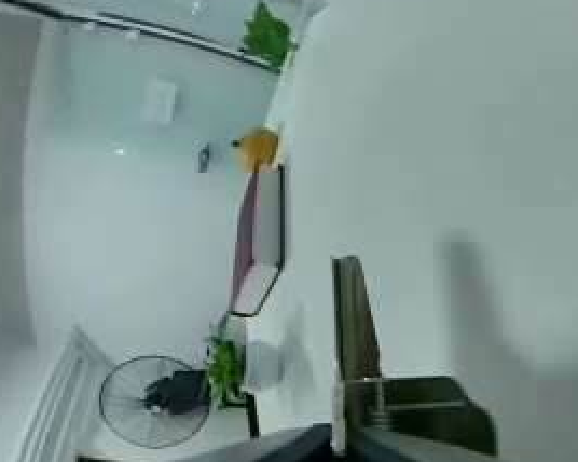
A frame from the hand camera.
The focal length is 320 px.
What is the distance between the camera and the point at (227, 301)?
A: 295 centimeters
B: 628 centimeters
A: 295 centimeters

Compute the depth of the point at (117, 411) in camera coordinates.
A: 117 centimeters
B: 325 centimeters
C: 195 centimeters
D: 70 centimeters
C: 195 centimeters

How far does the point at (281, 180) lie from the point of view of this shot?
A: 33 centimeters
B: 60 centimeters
B: 60 centimeters

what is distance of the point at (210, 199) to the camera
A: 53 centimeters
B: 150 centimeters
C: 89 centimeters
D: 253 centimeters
D: 253 centimeters

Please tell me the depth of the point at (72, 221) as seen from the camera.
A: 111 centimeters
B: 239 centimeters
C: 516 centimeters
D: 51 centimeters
B: 239 centimeters

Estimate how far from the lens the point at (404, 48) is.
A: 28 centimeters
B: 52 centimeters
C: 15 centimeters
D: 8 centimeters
A: 28 centimeters

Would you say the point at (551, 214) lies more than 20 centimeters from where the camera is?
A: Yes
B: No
B: No

